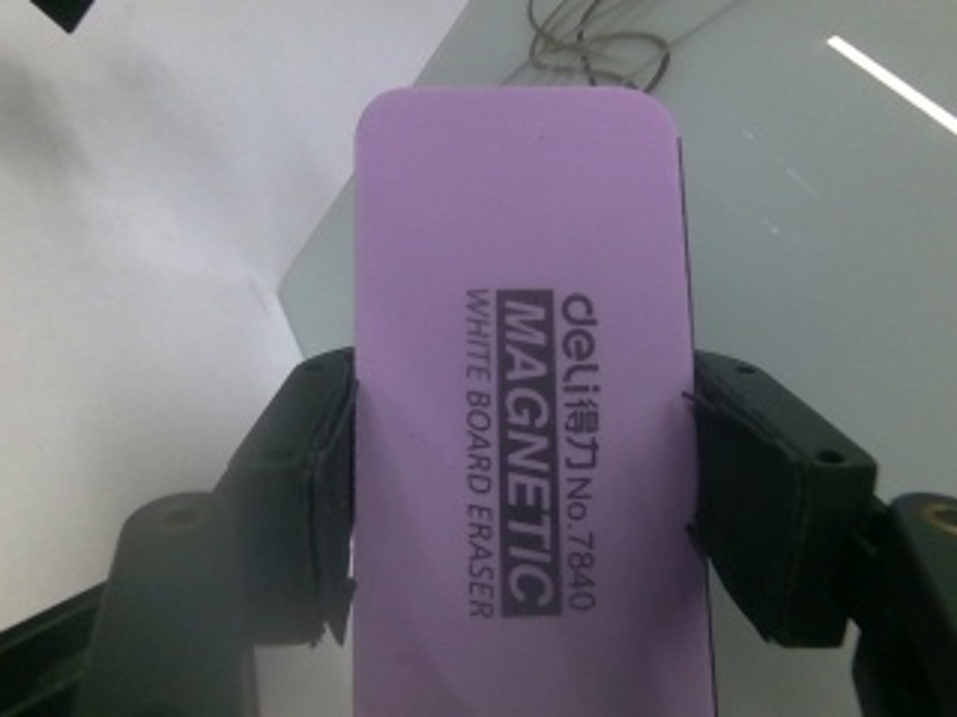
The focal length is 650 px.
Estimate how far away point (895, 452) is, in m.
0.13
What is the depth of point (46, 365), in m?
0.22
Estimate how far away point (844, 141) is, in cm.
13.9
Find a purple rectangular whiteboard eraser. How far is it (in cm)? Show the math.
Pixel: (530, 569)
Endpoints: (360, 403), (686, 403)
Span in pixels = 686 - 360 = 326 px
True span ≈ 4.2 cm
Depth = focal length × true span / span in pixels = 650 × 4.2 / 326 = 8.4 cm
